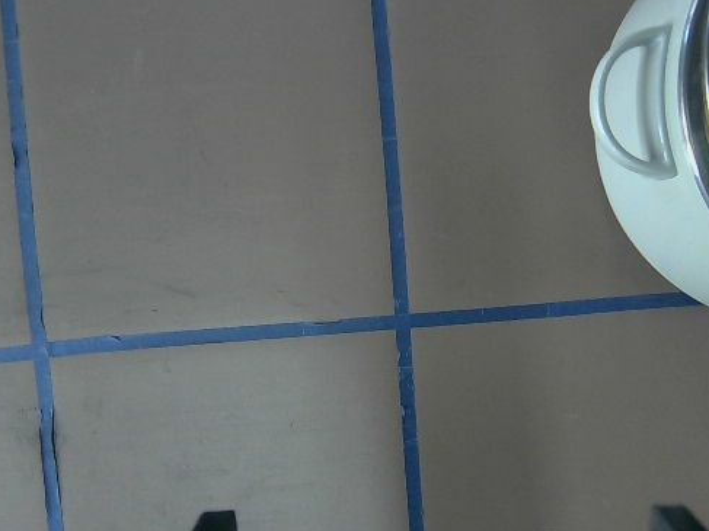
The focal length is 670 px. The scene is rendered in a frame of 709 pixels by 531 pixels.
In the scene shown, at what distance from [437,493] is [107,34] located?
14.67 inches

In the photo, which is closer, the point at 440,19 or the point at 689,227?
the point at 689,227

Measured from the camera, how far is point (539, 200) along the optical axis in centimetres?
44.2

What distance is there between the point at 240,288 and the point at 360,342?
8.6 cm

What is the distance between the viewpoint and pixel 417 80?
0.443m

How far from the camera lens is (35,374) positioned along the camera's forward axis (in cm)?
45.3

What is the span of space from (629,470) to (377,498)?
17.1cm

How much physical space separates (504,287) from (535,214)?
0.052 m

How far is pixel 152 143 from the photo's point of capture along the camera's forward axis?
17.65 inches

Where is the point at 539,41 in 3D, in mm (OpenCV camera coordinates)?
(122, -147, 440)

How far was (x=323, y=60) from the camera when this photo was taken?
0.444m

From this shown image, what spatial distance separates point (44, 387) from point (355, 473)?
21.4 cm

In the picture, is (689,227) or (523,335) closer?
(689,227)

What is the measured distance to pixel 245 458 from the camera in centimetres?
45.1

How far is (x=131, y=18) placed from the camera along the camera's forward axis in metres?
0.447

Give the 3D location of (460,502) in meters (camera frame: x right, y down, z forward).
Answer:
(0.071, 0.160, 0.447)

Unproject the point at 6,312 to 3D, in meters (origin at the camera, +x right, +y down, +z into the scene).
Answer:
(-0.228, 0.031, 0.453)

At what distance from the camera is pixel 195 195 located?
0.448 meters

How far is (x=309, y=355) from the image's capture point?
1.470 ft

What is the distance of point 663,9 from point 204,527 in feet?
1.053
